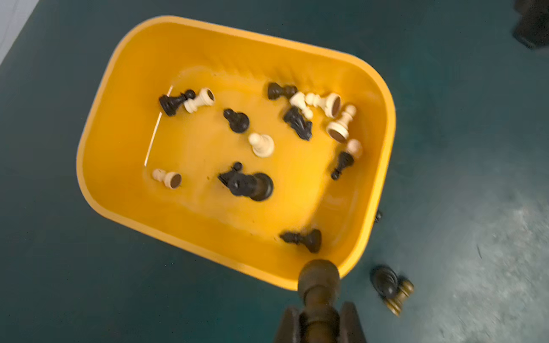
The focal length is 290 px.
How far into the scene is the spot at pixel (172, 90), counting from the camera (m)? 0.316 metres
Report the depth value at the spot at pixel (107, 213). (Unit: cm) 24.5 centimetres
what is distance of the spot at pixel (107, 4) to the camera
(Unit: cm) 35.8 centimetres
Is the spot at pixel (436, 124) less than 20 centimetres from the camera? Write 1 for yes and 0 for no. 0
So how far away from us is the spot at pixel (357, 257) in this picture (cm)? 18.6 centimetres
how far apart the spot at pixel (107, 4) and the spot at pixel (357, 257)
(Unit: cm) 38.2 centimetres
